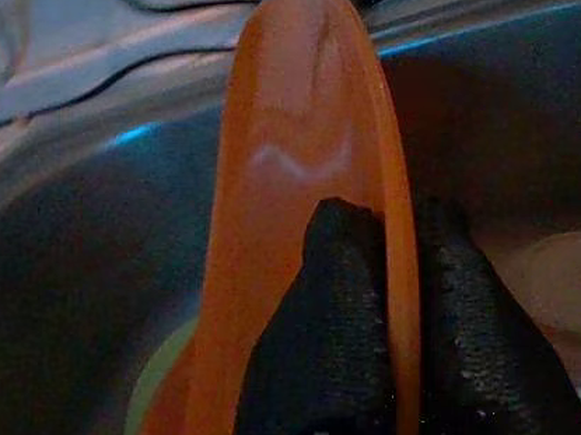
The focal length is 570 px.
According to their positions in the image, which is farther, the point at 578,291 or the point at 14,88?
the point at 14,88

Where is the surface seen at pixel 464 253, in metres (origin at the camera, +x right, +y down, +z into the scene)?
(0.022, 0.005, 0.070)

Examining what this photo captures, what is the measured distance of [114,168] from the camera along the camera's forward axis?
420 millimetres

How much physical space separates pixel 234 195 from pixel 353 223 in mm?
167

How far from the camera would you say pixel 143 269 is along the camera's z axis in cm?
44.4

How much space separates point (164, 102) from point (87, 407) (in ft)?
0.720

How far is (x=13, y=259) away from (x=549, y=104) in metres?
0.358

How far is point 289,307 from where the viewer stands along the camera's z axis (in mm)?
69

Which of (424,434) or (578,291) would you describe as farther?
(578,291)

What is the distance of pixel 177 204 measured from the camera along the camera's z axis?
0.434 m

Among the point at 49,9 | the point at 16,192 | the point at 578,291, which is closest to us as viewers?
the point at 578,291

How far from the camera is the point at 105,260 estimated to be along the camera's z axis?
429 mm

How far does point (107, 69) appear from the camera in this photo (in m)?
0.492

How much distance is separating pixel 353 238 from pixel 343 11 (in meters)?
0.073

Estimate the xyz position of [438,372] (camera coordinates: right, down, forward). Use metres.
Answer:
(0.017, 0.017, 0.062)

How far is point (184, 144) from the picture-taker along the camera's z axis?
1.351ft

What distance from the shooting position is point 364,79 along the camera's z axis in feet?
0.316

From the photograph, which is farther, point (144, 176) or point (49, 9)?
point (49, 9)

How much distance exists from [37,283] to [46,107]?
0.629 feet

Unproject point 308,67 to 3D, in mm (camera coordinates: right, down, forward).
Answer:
(6, -46, 169)

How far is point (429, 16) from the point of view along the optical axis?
1.149 feet

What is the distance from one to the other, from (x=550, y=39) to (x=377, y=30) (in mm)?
112

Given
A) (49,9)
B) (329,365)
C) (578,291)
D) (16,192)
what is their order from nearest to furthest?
(329,365)
(578,291)
(16,192)
(49,9)
